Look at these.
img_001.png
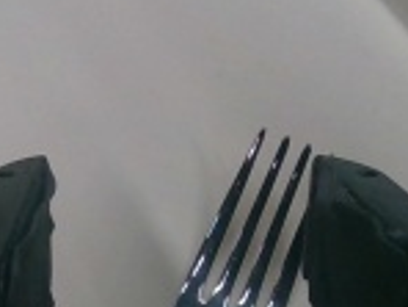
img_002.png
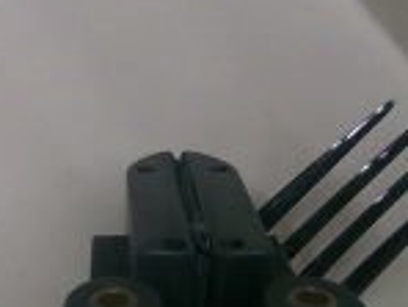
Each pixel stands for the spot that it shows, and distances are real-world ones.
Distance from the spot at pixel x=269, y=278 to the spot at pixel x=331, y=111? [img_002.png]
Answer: ~0.059 m
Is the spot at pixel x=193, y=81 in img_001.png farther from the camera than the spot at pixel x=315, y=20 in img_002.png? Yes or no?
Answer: yes
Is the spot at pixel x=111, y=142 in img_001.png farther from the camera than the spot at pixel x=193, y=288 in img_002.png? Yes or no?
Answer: yes
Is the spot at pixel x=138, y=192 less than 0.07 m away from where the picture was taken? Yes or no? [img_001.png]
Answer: no
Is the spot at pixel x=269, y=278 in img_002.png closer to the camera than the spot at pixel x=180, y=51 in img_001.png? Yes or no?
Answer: yes
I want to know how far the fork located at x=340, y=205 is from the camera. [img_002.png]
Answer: ~0.119 m
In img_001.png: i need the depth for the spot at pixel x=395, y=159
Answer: ~0.168 m
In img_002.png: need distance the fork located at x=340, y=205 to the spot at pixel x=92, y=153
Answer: ~0.049 m
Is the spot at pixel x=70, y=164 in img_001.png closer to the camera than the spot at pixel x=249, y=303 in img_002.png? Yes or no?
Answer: no
